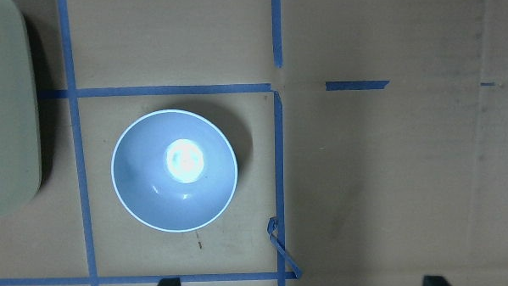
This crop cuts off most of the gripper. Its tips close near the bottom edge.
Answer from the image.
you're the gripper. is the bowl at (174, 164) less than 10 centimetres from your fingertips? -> nope
